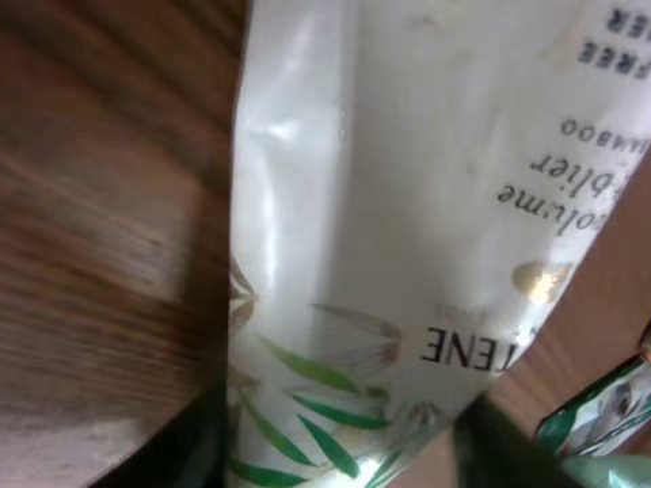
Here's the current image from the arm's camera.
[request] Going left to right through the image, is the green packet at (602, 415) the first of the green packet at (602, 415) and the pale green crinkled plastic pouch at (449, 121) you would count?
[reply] no
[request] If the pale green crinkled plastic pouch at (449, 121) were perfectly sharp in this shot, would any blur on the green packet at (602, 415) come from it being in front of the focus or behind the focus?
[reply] behind the focus
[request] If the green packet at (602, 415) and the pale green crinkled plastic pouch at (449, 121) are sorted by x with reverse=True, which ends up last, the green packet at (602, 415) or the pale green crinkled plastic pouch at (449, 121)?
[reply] the pale green crinkled plastic pouch
